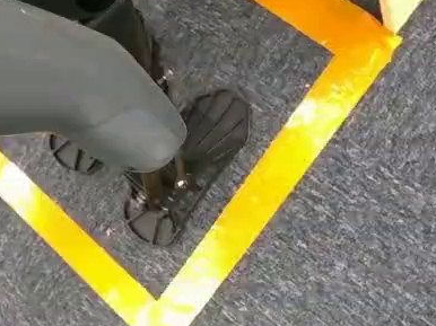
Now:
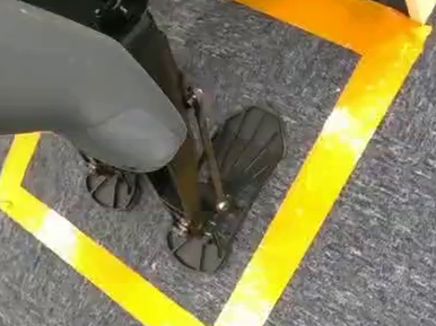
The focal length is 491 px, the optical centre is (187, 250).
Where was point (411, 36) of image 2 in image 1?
[382, 44]
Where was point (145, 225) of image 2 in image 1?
[104, 190]
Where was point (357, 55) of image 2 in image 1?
[329, 54]
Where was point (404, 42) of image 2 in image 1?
[375, 48]
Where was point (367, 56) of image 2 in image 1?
[339, 57]
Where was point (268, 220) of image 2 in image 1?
[224, 203]
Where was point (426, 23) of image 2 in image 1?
[397, 33]
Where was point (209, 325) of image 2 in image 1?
[156, 296]
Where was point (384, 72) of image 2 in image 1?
[352, 75]
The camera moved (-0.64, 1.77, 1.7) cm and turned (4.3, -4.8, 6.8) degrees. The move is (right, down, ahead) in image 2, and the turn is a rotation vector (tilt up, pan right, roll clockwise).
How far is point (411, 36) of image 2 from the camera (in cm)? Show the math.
In image 1: (382, 44)
Lens distortion: small
With the camera's turn undone = (382, 44) rotated by (-4.3, 4.8, -6.8) degrees = (400, 56)
Disparity in y = 56 − 36 = 20 px
Pixels from centre = 56 − 250 = -194 px
Depth = (focal length × move down − pixels from centre × move ahead) / disparity = (491 × 1.77 − (-194) × 1.7) / 20 = (869.07 − (-329.8)) / 20 = 1198.87 / 20 = 59.9 cm
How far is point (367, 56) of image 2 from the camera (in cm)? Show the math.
In image 1: (339, 57)
Lens distortion: small
With the camera's turn undone = (339, 57) rotated by (-4.3, 4.8, -6.8) degrees = (358, 75)
Disparity in y = 75 − 56 = 19 px
Pixels from centre = 75 − 250 = -175 px
Depth = (focal length × move down − pixels from centre × move ahead) / disparity = (491 × 1.77 − (-175) × 1.7) / 19 = (869.07 − (-297.5)) / 19 = 1166.57 / 19 = 61.4 cm
